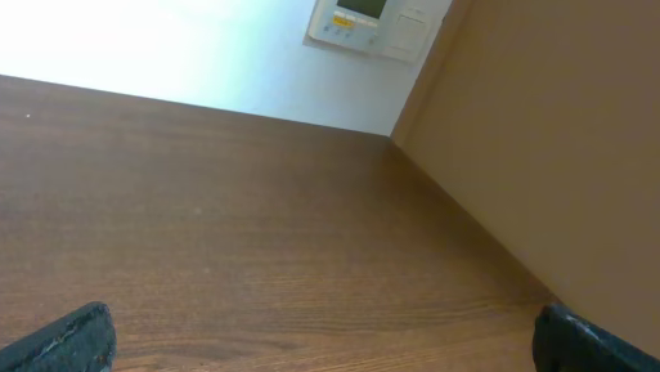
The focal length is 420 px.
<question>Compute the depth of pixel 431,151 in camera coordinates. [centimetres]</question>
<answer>73.3</answer>
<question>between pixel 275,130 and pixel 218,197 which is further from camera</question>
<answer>pixel 275,130</answer>
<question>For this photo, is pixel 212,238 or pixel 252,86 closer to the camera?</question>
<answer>pixel 212,238</answer>
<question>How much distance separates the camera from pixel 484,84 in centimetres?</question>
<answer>65.2</answer>
